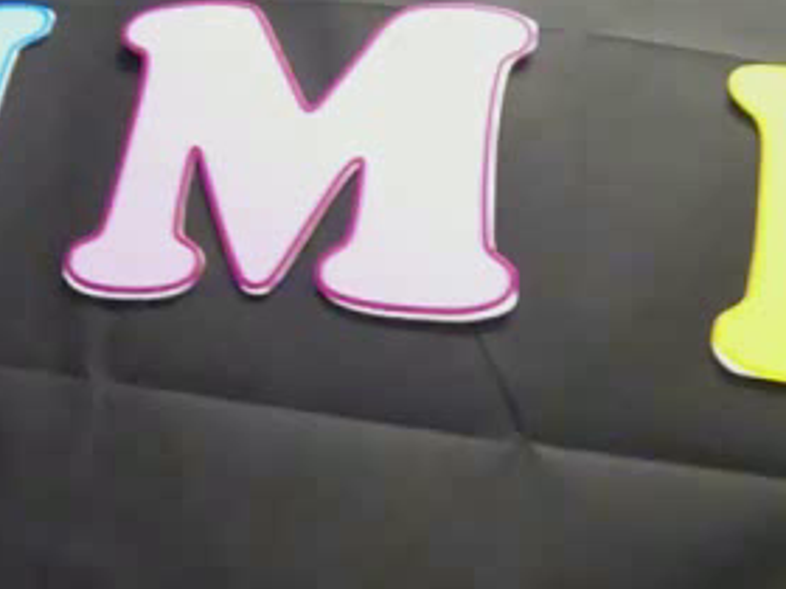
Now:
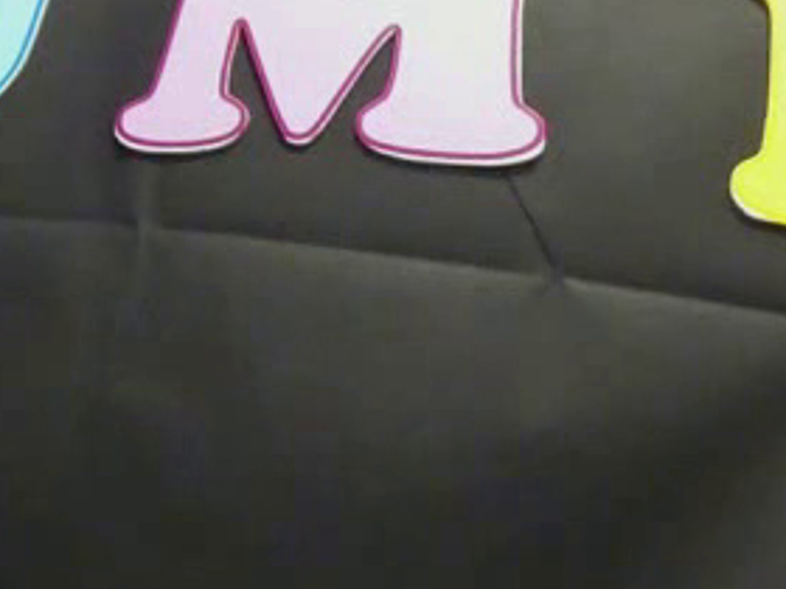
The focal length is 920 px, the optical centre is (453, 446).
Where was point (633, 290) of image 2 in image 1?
[605, 453]
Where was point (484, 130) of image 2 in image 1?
[452, 281]
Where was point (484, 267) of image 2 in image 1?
[449, 430]
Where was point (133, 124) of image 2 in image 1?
[83, 266]
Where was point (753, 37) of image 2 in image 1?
[742, 164]
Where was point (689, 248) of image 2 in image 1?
[666, 407]
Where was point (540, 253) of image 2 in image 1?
[509, 418]
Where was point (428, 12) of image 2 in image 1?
[394, 143]
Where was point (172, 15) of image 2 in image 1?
[125, 139]
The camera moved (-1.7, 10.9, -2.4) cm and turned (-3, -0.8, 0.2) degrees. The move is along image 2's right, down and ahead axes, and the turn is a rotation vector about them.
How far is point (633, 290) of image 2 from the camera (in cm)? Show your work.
Match in image 1: (605, 453)
Lens distortion: too large to triangulate
Estimated depth: about 69.5 cm
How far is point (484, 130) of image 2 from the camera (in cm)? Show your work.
Match in image 1: (452, 281)
Lens distortion: too large to triangulate
Estimated depth: about 70.6 cm
